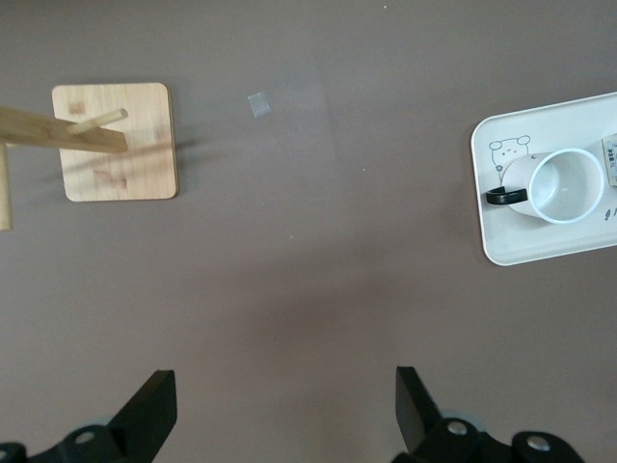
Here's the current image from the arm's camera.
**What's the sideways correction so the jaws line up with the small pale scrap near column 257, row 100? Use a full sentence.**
The off-center distance of the small pale scrap near column 257, row 100 from the gripper centerline is 66mm left.

